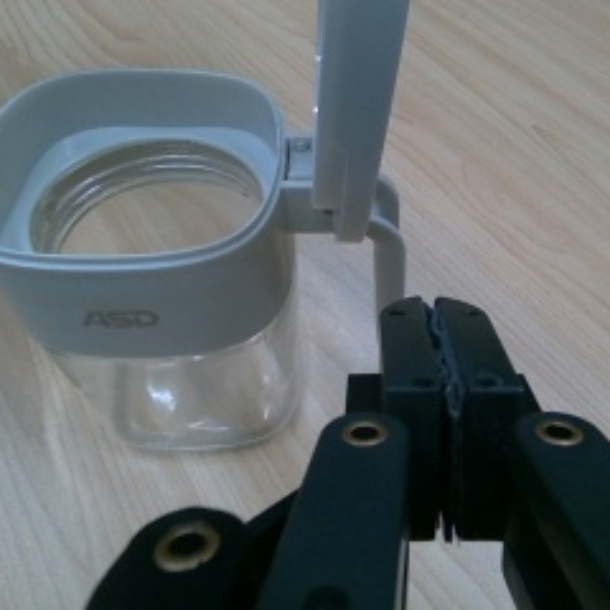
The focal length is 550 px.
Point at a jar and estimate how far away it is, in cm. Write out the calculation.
Pixel: (143, 298)
Edge pixels: (10, 303), (395, 190)
Span in the image = √((395 − 10)² + (303 − 190)²) = 401 px
True span ≈ 10.0 cm
Depth = focal length × true span ÷ span in the image = 550 × 10.0 ÷ 401 = 13.7 cm
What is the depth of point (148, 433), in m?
0.194
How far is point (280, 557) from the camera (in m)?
0.052
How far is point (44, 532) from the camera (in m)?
0.180
